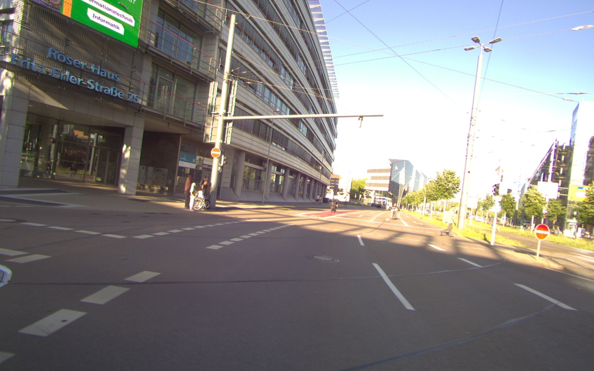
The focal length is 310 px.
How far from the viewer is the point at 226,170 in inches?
1032

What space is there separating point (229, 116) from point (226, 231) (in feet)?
37.6

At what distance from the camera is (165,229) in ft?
25.6

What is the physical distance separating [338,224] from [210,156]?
13.2 m

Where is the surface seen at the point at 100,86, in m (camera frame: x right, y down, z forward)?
(-9.52, -4.97, 14.71)

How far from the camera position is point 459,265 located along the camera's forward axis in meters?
8.26

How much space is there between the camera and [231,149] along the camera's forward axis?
2615 cm

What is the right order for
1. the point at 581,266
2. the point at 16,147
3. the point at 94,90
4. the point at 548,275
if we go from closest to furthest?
the point at 548,275 < the point at 581,266 < the point at 16,147 < the point at 94,90

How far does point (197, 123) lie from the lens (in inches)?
846

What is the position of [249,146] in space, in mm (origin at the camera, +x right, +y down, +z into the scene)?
(-4176, -3925, 26188)

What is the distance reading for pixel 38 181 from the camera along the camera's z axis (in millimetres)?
15440

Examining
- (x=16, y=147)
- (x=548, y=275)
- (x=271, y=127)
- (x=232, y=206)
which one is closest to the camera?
(x=548, y=275)

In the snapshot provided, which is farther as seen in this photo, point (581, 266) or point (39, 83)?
point (39, 83)

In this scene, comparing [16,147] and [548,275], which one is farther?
[16,147]

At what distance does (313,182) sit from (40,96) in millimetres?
49827

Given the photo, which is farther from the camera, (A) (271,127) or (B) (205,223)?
(A) (271,127)

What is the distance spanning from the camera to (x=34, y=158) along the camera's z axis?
2185 centimetres

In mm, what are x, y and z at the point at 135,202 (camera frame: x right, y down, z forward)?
(-7396, 396, 13878)

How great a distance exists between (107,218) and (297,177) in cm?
3544

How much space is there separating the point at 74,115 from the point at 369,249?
61.5 ft

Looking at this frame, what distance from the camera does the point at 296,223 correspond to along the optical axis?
14082 mm

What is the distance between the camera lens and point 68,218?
24.9 ft

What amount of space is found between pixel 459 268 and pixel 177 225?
7.75 metres
